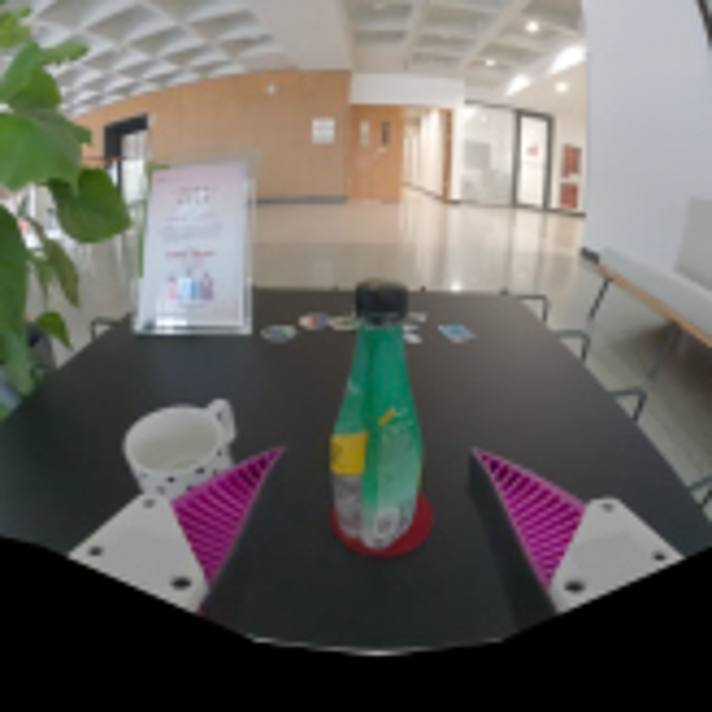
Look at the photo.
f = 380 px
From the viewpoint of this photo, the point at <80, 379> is 48.4 cm away.
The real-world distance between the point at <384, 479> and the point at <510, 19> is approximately 537.6 cm.
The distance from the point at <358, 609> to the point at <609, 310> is 238.9 cm.
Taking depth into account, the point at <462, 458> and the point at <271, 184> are 700.8 cm apart.
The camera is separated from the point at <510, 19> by 298.8 cm.
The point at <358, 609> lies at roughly 23.3 cm from the camera.
